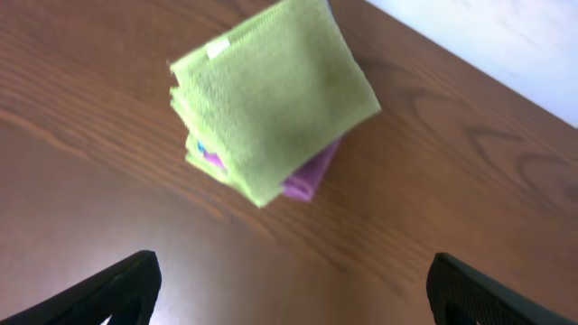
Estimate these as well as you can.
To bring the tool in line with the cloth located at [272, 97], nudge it left.
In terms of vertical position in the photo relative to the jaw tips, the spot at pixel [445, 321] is further down.
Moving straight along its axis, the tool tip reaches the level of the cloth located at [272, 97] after 16.0cm.
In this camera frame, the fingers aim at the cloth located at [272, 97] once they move up.
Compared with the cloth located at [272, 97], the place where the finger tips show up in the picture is lower.
